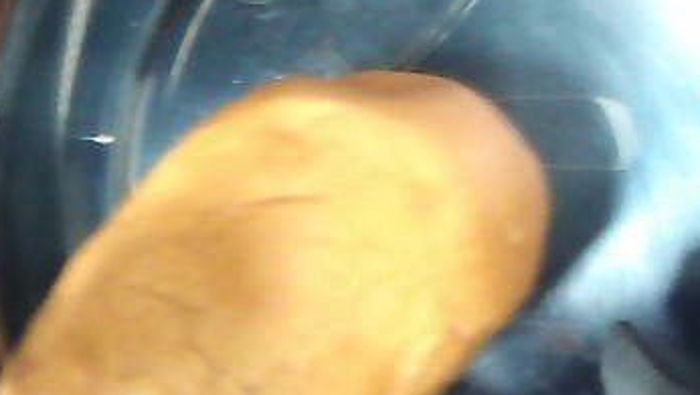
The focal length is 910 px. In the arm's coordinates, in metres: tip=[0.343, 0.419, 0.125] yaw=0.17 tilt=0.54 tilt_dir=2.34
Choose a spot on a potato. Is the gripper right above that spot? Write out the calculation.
Potato: pixel (266, 325)
Going straight down, the gripper lands at: (288, 356)
Offset right in the picture ≈ 0.002 m
Offset up in the picture ≈ 0.007 m
Picture right, in the arm's axes = (cos(yaw), sin(yaw)) = (cos(0.17), sin(0.17)) = (0.986, 0.169)
Picture up, in the arm's axes = (-sin(yaw), cos(yaw)) = (-0.169, 0.986)
Move = offset right · picture right + offset up · picture up = 0.002 · (0.986, 0.169) + 0.007 · (-0.169, 0.986) = (0.001, 0.007) m
New position = tip + move = (0.343, 0.419) + (0.001, 0.007) = (0.344, 0.426) m
Length of the move = √(0.001² + 0.007²) = 0.007 m
Lined up (within 0.02 m)? 0.007 < 0.02, so yes
